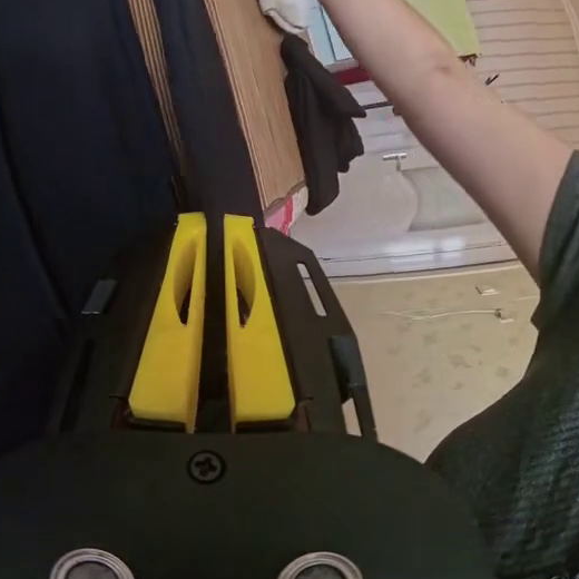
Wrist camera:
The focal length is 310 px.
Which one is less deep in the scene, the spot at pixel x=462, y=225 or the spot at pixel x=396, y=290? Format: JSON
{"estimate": "spot at pixel x=396, y=290"}

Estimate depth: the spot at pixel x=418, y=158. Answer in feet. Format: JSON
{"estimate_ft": 8.4}

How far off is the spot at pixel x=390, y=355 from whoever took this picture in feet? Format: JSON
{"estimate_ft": 4.7}

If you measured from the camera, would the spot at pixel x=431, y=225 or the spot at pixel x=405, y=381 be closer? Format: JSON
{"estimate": "spot at pixel x=405, y=381"}

